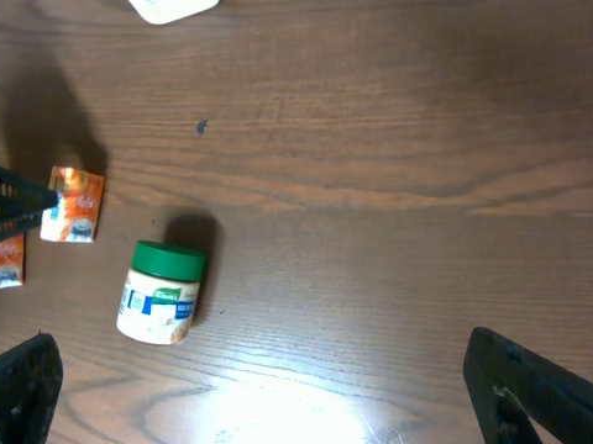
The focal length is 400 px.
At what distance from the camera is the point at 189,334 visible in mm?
397

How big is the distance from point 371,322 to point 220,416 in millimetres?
173

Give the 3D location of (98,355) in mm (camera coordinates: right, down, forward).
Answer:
(-215, 146, 414)

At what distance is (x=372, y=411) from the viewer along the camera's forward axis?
361 mm

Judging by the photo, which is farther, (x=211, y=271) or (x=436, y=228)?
(x=211, y=271)

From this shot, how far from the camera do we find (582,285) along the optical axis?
13.39 inches

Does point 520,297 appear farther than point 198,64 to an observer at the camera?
No

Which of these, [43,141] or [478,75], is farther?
[43,141]

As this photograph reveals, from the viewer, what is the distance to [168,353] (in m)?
0.40

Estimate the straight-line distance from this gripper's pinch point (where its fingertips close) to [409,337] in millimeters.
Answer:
294

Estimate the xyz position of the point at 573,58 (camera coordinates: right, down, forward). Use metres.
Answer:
(0.227, -0.135, 0.352)

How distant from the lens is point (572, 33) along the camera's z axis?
1.160 ft

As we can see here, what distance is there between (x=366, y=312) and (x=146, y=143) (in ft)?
0.93

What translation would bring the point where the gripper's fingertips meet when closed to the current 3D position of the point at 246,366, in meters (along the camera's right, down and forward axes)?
(-0.039, 0.106, 0.290)

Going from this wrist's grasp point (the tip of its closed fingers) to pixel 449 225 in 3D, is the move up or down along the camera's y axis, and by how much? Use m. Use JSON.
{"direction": "up", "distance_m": 0.032}

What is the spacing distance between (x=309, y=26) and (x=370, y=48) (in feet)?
0.21

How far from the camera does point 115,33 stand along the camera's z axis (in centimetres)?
43.6

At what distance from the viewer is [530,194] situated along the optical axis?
1.152ft

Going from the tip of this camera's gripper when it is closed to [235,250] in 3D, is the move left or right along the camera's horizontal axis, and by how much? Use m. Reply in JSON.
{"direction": "left", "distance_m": 0.051}

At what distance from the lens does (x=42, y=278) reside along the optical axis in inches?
17.04

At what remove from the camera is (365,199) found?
0.38 metres

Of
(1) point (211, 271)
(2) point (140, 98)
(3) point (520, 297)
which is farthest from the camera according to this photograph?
(2) point (140, 98)

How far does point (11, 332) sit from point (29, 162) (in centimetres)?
20.3

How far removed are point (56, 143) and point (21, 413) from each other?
446 millimetres

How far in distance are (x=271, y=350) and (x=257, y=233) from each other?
11.3 cm

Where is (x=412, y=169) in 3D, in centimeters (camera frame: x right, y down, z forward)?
(10.2, -4.7, 36.9)

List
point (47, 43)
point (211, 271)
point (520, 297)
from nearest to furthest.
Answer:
point (520, 297) < point (211, 271) < point (47, 43)
